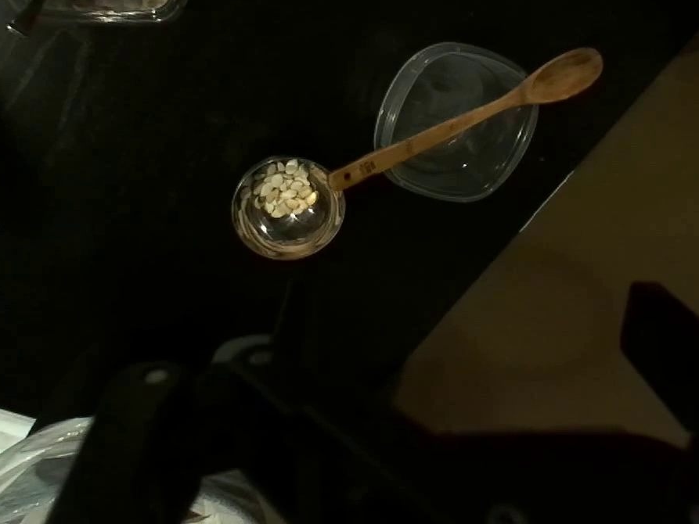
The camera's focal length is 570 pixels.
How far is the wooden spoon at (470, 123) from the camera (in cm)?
57.8
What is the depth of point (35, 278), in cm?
65.0
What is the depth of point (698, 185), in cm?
61.8
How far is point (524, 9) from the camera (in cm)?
63.9
